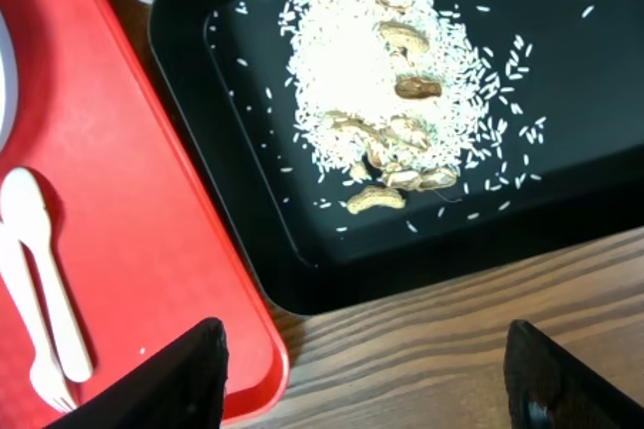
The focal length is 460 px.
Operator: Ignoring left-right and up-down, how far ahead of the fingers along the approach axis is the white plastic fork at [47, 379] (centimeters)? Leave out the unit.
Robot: 16.6
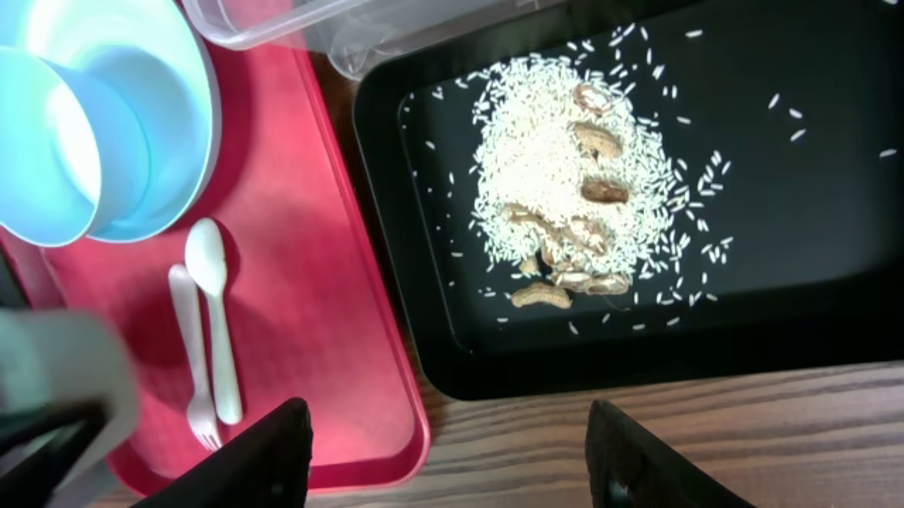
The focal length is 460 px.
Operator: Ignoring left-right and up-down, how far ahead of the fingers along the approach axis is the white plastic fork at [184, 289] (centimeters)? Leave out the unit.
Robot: 21.4
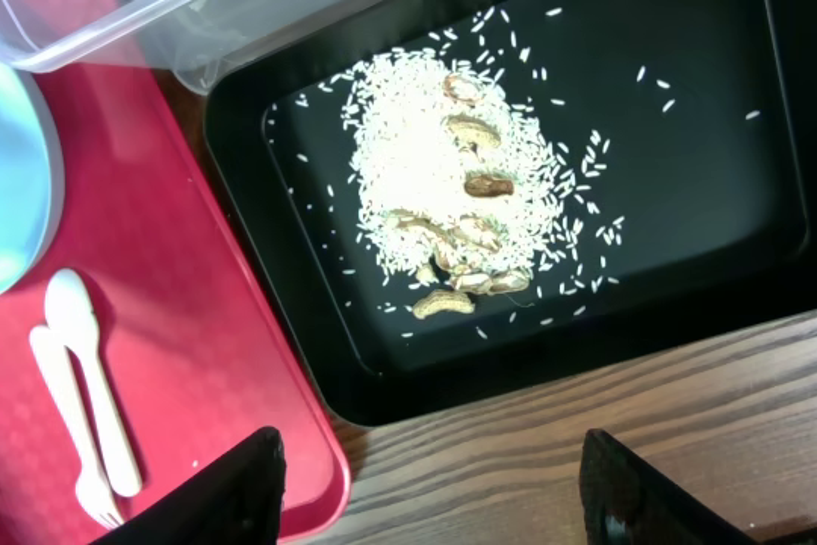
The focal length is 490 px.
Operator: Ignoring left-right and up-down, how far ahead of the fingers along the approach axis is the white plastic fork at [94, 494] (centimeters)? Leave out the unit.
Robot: 16.6
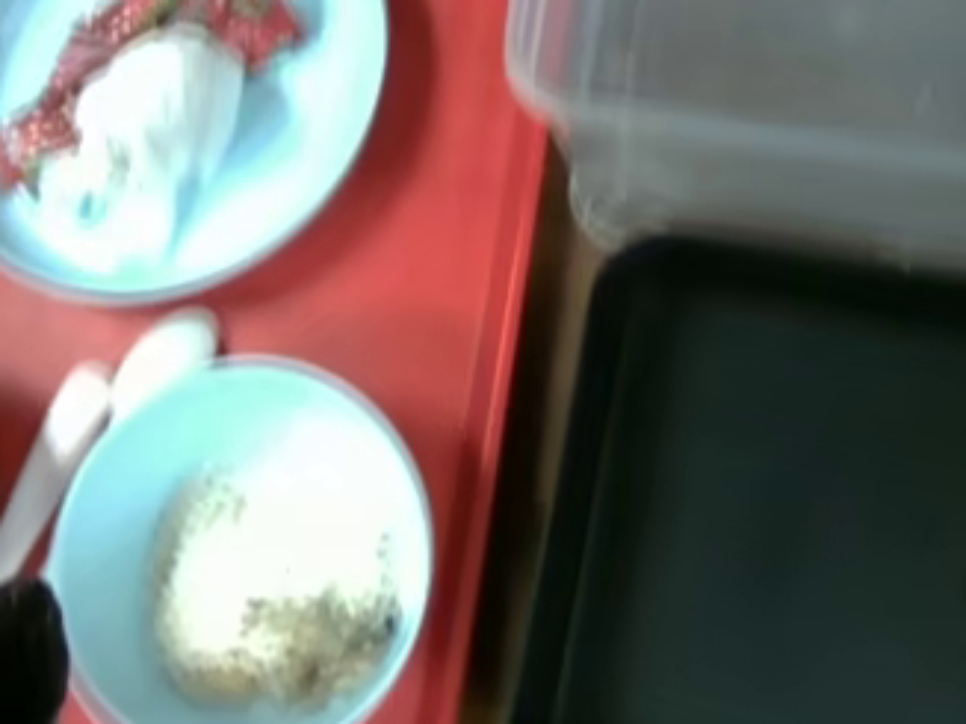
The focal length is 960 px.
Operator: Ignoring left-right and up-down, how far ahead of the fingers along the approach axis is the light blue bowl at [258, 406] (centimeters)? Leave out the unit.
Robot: 18.7
